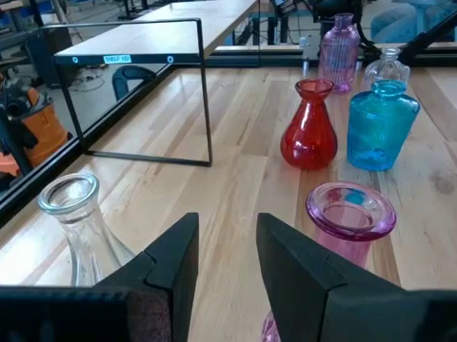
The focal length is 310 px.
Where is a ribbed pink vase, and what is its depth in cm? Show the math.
Location: (340, 41)
Edge pixels: (321, 49), (357, 54)
Size in pixels = sqrt((357 - 321)**2 + (54 - 49)**2) = 36 px
True size ~ 6.1 cm
Distance from the camera = focal length * true size / size in pixels = 310 * 6.1 / 36 = 52.5 cm
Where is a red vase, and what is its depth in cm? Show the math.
Location: (308, 142)
Edge pixels: (308, 80), (308, 169)
Size in pixels = 169 - 80 = 89 px
True size ~ 10.5 cm
Distance from the camera = focal length * true size / size in pixels = 310 * 10.5 / 89 = 36.6 cm
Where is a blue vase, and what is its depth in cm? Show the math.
Location: (385, 109)
Edge pixels: (356, 166), (396, 81)
Size in pixels = sqrt((396 - 356)**2 + (166 - 81)**2) = 94 px
True size ~ 10.5 cm
Distance from the camera = focal length * true size / size in pixels = 310 * 10.5 / 94 = 34.6 cm
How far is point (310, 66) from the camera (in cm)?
68.9
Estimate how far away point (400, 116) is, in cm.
32.8
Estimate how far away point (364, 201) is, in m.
0.131
